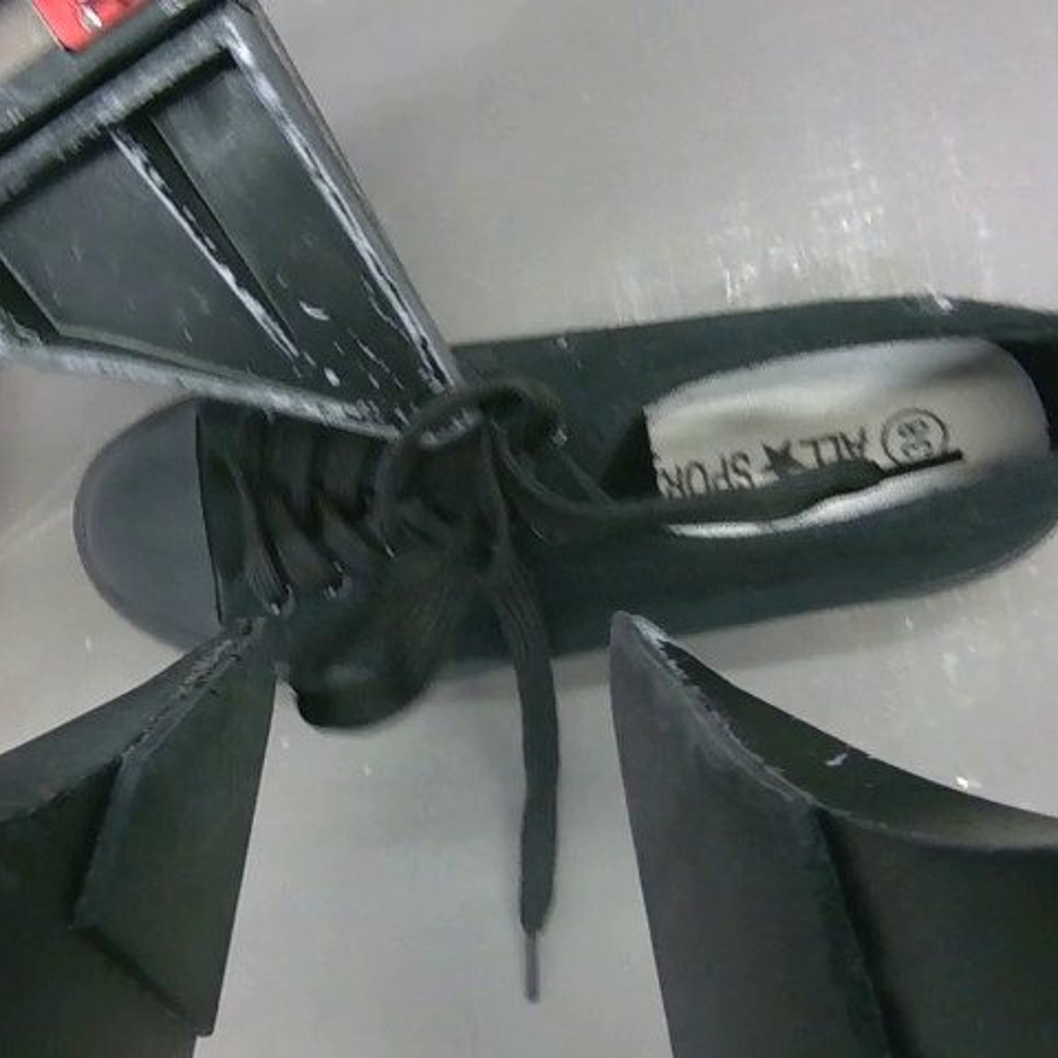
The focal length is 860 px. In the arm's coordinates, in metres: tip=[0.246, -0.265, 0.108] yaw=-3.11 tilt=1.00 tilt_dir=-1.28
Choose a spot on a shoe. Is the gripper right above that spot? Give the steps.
Shoe: pixel (761, 463)
Where the gripper would land: (523, 631)
Error right in the picture ≈ 0.051 m
Error up in the picture ≈ 0.038 m
Picture right, in the arm's axes = (cos(yaw), sin(yaw)) = (cos(-3.11), sin(-3.11)) = (-1.000, -0.032)
Picture up, in the arm's axes = (-sin(yaw), cos(yaw)) = (0.032, -1.000)
Move = error right × picture right + error up × picture up = 0.051 × (-1.000, -0.032) + 0.038 × (0.032, -1.000) = (-0.050, -0.040) m
Goal = tip + move = (0.246, -0.265) + (-0.050, -0.040) = (0.196, -0.305) m
Distance to move = √((-0.050)² + (-0.040)²) = 0.064 m
Lined up (within 0.02 m)? 0.064 ≥ 0.02, so no
